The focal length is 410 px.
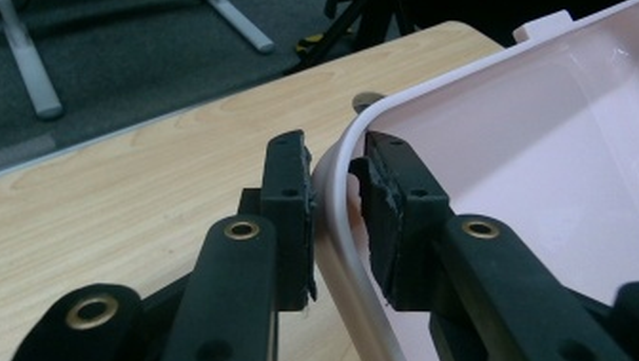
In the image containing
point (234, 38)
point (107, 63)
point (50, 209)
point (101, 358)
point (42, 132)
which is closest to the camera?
point (101, 358)

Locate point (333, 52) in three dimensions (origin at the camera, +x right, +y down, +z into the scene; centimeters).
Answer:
(5.4, -49.5, 158.4)

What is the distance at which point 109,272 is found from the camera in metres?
0.273

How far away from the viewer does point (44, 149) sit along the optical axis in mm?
1124

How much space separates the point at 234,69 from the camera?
1.473 metres

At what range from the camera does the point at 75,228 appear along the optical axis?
289 millimetres

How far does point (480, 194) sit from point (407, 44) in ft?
1.294

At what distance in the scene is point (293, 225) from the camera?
0.083 m

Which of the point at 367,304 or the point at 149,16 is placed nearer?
the point at 367,304

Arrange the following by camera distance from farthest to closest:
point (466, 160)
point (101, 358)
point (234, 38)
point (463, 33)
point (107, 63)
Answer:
point (234, 38) > point (107, 63) > point (463, 33) > point (466, 160) > point (101, 358)

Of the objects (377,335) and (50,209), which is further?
(50,209)

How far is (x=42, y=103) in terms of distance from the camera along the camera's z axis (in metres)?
1.181

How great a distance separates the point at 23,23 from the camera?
144.7cm

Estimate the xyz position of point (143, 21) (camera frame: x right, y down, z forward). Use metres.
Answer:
(-0.687, -0.620, 1.569)

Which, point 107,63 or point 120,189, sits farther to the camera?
point 107,63

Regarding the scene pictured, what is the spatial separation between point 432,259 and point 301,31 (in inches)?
68.40

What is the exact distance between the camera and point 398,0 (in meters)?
1.371

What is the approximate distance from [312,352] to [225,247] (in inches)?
8.55

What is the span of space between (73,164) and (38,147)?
1.002 metres

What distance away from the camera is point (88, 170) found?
32.2 cm

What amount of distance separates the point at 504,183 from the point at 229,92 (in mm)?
1307

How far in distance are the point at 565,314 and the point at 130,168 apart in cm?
33.3

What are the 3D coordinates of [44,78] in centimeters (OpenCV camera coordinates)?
(-86.1, -31.9, 124.8)
